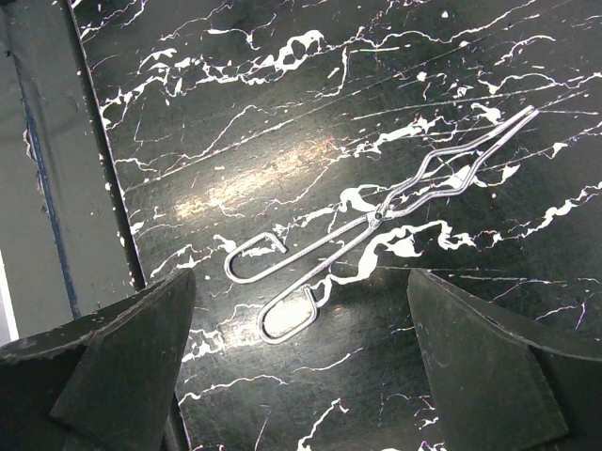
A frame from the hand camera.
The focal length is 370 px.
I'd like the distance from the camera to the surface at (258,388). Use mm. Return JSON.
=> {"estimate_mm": 268}
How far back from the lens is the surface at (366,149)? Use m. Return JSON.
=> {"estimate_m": 0.268}
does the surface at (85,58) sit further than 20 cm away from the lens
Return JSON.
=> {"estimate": true}
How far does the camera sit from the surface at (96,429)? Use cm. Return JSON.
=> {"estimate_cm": 7.9}
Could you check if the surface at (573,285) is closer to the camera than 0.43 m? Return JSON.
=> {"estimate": true}
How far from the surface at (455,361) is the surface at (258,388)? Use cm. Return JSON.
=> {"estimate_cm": 19.9}
